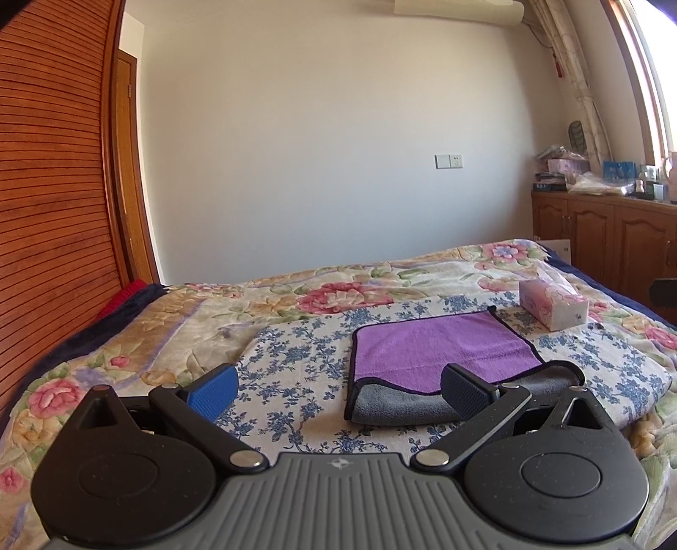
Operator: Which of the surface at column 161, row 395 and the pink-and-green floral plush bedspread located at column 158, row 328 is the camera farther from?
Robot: pink-and-green floral plush bedspread located at column 158, row 328
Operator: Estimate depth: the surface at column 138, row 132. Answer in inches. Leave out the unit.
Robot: 57.5
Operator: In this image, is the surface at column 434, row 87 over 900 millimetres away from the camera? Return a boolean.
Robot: true
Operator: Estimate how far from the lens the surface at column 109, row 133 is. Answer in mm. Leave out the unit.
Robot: 686
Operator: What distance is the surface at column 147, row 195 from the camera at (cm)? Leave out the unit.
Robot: 160.6
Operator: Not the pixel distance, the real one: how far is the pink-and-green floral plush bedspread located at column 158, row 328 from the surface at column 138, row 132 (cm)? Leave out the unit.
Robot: 157.5
